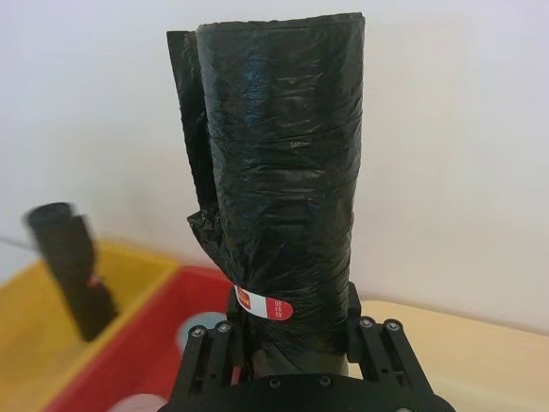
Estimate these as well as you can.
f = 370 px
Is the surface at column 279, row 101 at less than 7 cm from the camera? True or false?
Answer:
False
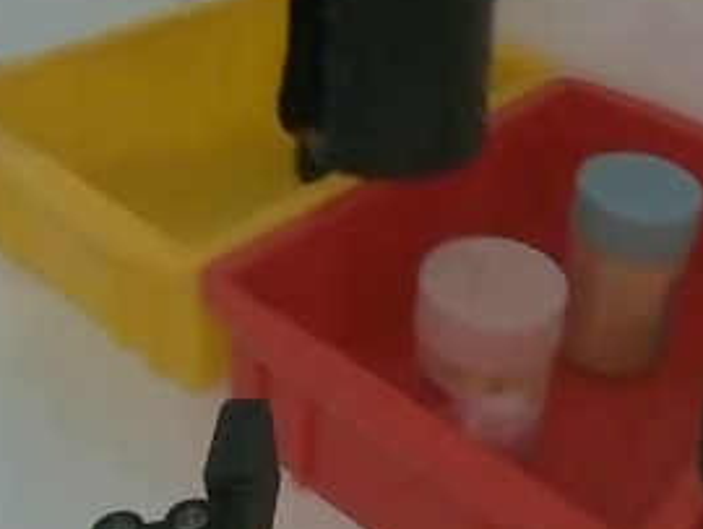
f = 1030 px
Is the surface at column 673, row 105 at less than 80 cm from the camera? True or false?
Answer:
True
